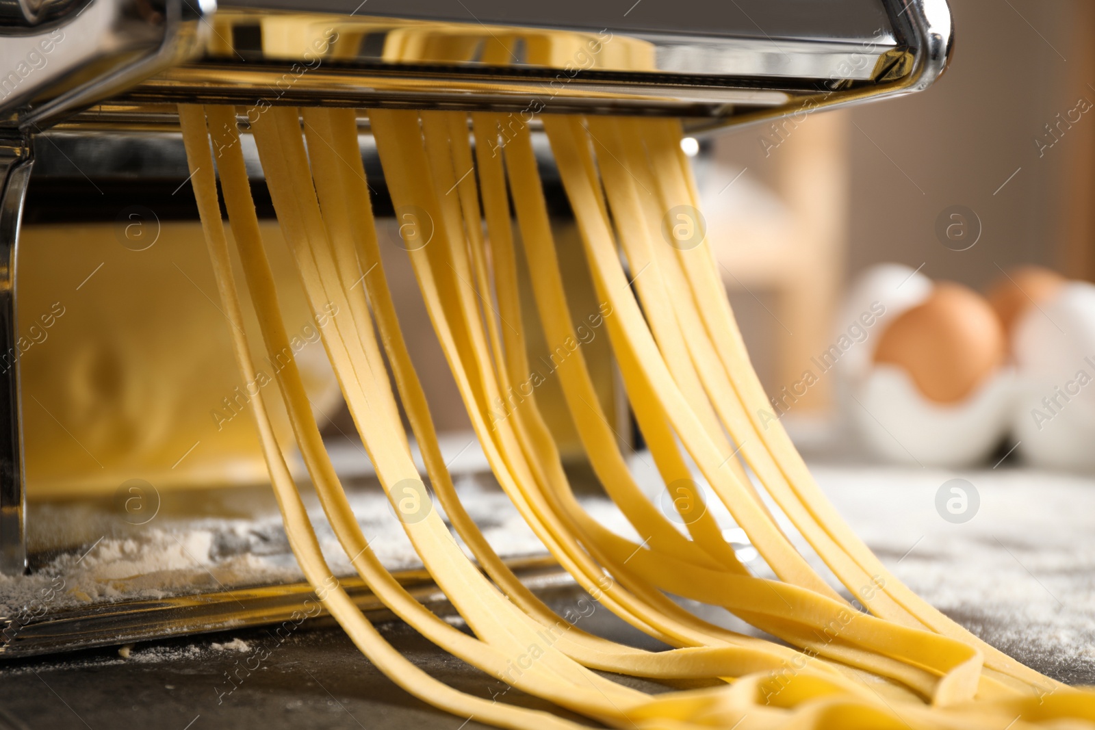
Give your best guess for how wide the brown egg at (945, 343) is. No need to be exact.
About 44 millimeters across.

